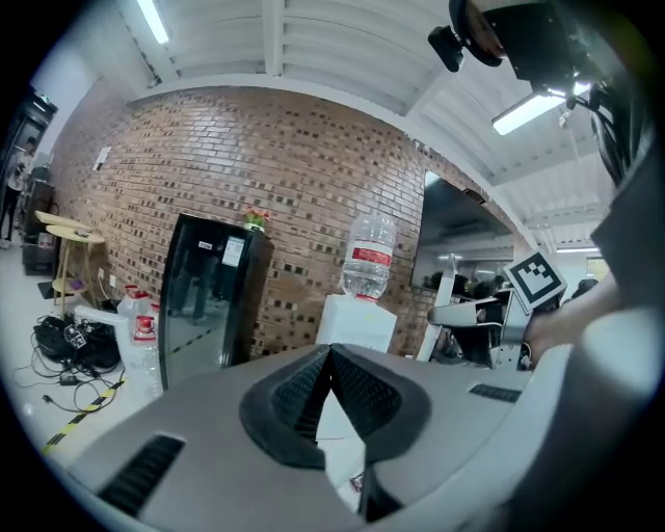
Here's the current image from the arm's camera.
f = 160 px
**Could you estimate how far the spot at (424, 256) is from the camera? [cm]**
79.2 cm

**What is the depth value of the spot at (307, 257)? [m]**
1.051 m

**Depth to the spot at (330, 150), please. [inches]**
42.8 in

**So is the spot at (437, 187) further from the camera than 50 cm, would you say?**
yes

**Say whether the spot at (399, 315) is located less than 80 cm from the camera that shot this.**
no

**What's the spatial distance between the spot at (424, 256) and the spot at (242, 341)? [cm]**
105.6 cm

